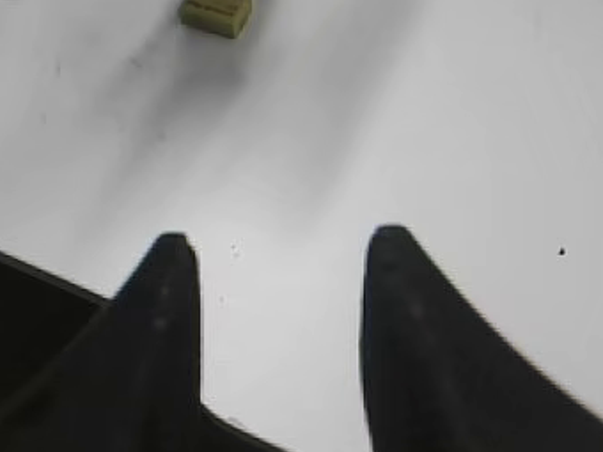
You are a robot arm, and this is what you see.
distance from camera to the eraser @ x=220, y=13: 16.1 inches
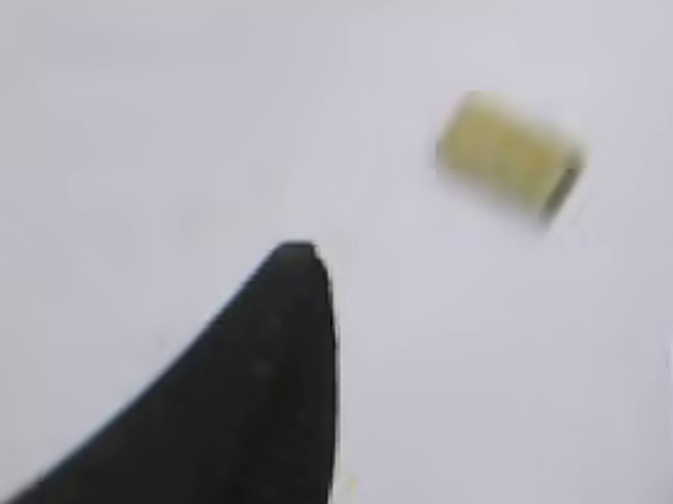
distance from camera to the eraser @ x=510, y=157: 12.0 inches
